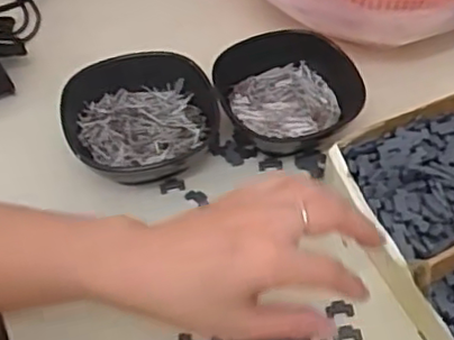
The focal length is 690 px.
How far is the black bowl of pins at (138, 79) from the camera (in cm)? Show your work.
Edge pixels: (60, 117), (220, 117)
Actual size ~ 11.9 cm
Size in the image = 220 - 60 = 160 px
Depth = focal length * actual size / size in the image = 690 * 11.9 / 160 = 51.3 cm
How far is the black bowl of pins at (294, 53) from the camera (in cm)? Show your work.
Edge pixels: (228, 117), (350, 58)
Actual size ~ 10.7 cm
Size in the image = sqrt((350 - 228)**2 + (117 - 58)**2) = 136 px
Depth = focal length * actual size / size in the image = 690 * 10.7 / 136 = 54.3 cm
